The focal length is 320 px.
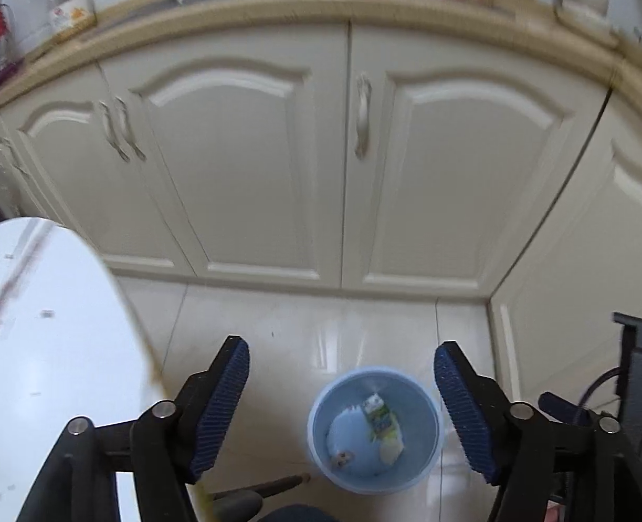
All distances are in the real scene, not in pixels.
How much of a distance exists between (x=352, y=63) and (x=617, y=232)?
0.510 m

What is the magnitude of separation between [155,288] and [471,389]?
1.156m

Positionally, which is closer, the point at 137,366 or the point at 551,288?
the point at 137,366

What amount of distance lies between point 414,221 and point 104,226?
0.792 meters

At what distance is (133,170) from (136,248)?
309mm

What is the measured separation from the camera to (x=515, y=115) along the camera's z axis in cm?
44.6

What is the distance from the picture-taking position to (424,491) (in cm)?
68.2

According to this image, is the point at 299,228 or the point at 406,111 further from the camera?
the point at 299,228

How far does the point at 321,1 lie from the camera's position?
351mm

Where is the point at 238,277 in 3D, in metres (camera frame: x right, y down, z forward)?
(-0.224, 0.043, 0.906)

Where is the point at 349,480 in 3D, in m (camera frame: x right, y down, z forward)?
(0.059, 0.513, 0.675)

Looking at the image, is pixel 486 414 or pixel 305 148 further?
pixel 305 148

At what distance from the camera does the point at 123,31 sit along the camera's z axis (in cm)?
37.8

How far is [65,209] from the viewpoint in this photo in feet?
2.426

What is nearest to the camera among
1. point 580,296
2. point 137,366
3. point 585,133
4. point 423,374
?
point 137,366

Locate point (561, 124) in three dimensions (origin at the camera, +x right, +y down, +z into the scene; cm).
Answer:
(40.2, -23.5, 43.2)

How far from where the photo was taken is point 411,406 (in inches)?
27.25

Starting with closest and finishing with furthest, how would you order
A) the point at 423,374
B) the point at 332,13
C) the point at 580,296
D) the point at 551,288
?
the point at 332,13 < the point at 580,296 < the point at 551,288 < the point at 423,374

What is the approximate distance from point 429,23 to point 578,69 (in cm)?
24.9

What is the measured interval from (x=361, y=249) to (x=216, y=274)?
0.416 m

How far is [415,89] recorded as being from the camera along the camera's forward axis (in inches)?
17.65

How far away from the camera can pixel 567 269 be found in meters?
0.568

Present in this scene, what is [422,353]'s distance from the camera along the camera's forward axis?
2.971ft
